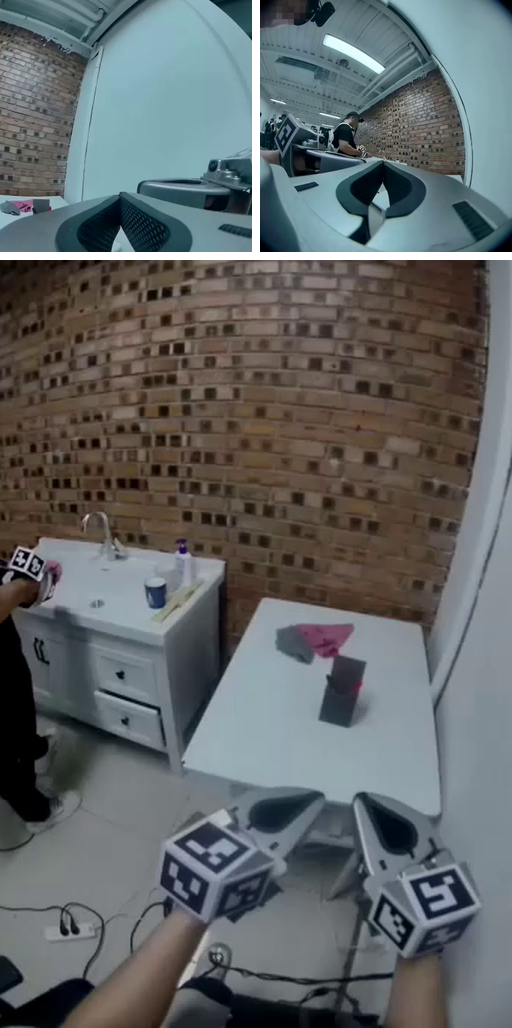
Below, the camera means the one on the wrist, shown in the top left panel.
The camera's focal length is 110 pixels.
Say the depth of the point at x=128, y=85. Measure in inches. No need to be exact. Its depth is about 27 in.
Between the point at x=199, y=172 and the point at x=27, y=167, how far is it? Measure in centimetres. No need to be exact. I'd say 118 cm.
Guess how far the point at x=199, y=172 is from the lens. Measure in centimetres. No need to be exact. It's about 30 cm away.
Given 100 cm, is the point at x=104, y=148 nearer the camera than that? yep
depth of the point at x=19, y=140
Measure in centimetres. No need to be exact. The camera is 73 cm from the point at x=19, y=140.
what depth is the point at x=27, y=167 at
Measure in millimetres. Looks like 721 mm.
